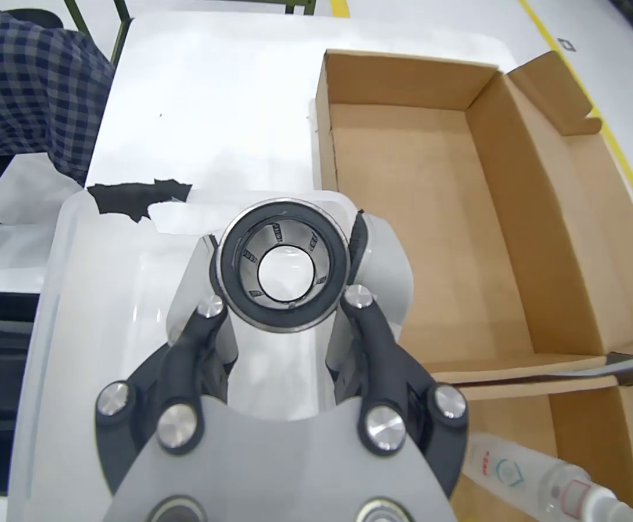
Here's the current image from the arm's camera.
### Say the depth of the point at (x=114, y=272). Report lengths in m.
0.246 m.

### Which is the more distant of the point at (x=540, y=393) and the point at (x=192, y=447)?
The point at (x=540, y=393).

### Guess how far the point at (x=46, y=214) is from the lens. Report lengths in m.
0.783 m.

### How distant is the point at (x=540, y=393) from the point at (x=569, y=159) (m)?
0.358 m.

